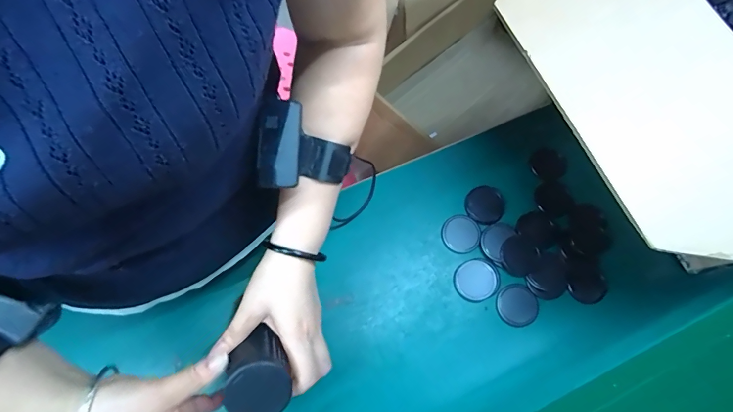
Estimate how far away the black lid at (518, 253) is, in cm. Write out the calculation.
Opposite edges: (520, 234), (520, 277)
Physical size ≈ 5.5 cm
Size in the image = 277 − 234 = 43 px
Focal length ≈ 390 px
Distance = focal length × physical size ÷ size in the image = 390 × 5.5 ÷ 43 = 49.9 cm
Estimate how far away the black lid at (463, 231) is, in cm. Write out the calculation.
Opposite edges: (440, 233), (480, 233)
Physical size ≈ 5.3 cm
Size in the image = 480 − 440 = 40 px
Distance = focal length × physical size ÷ size in the image = 390 × 5.3 ÷ 40 = 51.7 cm
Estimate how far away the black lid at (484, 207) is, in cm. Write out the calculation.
Opposite edges: (464, 205), (505, 205)
Physical size ≈ 5.6 cm
Size in the image = 505 − 464 = 41 px
Distance = focal length × physical size ÷ size in the image = 390 × 5.6 ÷ 41 = 53.3 cm
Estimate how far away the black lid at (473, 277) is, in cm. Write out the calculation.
Opposite edges: (453, 280), (499, 280)
Physical size ≈ 5.9 cm
Size in the image = 499 − 453 = 46 px
Distance = focal length × physical size ÷ size in the image = 390 × 5.9 ÷ 46 = 50.0 cm
